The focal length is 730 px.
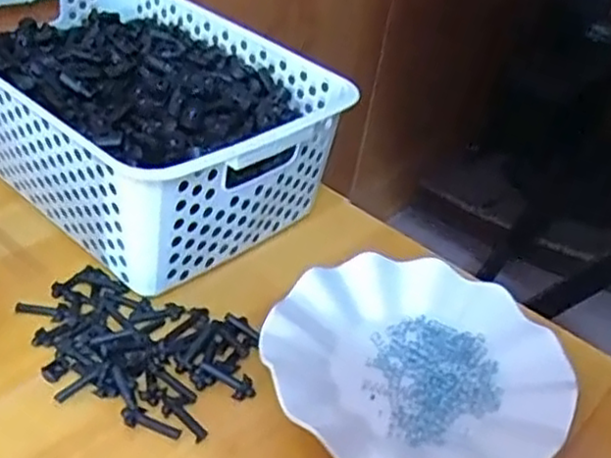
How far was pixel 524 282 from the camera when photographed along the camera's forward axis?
1.40 m

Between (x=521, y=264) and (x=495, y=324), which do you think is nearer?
(x=495, y=324)

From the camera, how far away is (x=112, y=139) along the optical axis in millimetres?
482

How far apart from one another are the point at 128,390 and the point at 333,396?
0.12m

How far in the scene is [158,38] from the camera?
61.4cm

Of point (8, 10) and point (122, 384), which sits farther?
point (8, 10)

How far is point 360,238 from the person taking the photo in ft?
1.99

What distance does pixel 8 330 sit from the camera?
17.99 inches

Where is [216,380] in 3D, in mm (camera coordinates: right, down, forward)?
(-54, 91, 443)

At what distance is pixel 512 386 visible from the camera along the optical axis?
46.0cm

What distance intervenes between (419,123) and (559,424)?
103.8 cm

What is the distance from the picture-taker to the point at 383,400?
448 mm

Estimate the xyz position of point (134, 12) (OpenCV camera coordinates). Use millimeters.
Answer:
(-155, -197, 659)

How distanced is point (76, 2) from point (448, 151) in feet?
3.13

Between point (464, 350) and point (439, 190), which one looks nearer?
point (464, 350)

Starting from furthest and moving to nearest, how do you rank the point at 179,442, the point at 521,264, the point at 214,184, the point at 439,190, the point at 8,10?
the point at 439,190 > the point at 521,264 > the point at 8,10 > the point at 214,184 > the point at 179,442

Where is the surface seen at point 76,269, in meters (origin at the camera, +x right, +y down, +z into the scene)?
(-0.158, 0.028, 0.504)

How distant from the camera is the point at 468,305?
0.51m

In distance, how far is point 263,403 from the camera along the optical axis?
0.43m

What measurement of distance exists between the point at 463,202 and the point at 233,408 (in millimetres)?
1209

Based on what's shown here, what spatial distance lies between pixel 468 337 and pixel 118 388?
22.7 cm

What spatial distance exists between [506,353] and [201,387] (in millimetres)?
198

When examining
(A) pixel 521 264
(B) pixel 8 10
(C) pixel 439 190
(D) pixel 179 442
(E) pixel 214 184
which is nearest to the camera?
(D) pixel 179 442
